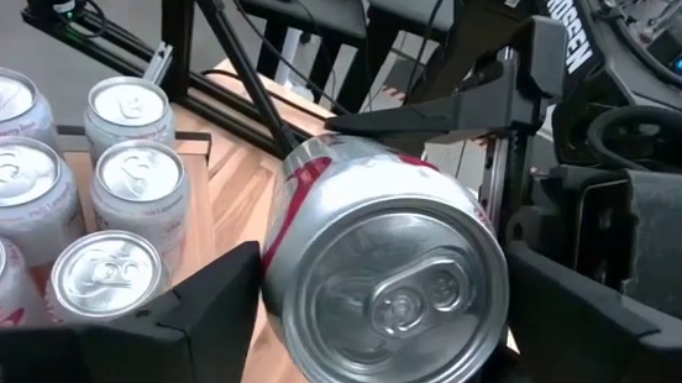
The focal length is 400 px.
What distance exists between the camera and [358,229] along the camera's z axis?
0.093 m

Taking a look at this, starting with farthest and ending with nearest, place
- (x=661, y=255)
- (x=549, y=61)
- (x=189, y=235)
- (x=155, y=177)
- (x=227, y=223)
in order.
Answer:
(x=227, y=223), (x=189, y=235), (x=155, y=177), (x=549, y=61), (x=661, y=255)

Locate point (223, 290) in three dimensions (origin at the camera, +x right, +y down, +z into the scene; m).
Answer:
(-0.022, 0.019, 0.075)

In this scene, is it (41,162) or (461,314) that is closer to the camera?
(461,314)

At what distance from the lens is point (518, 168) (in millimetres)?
192

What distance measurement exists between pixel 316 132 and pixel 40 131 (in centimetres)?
50.8

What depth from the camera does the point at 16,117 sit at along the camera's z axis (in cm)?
26.5

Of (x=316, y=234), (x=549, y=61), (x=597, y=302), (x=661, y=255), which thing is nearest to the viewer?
(x=597, y=302)

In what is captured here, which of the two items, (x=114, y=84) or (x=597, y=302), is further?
(x=114, y=84)

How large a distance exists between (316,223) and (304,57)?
104.4 centimetres

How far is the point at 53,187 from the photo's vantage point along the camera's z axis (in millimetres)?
247

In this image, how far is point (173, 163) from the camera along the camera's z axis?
11.22 inches

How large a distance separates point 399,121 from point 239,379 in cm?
12.6

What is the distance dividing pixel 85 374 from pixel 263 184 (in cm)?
61.5

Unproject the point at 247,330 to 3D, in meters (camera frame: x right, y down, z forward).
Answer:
(-0.021, 0.032, 0.090)

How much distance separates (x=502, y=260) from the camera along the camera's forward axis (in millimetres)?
96

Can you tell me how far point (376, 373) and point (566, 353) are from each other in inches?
1.75

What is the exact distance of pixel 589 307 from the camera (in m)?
0.069

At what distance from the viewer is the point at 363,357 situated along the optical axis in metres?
0.099

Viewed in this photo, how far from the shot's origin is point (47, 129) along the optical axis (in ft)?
0.924

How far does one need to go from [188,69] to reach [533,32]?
59.5cm

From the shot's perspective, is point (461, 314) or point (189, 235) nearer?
point (461, 314)

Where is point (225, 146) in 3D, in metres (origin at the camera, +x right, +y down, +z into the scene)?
(-0.194, -0.075, 0.672)
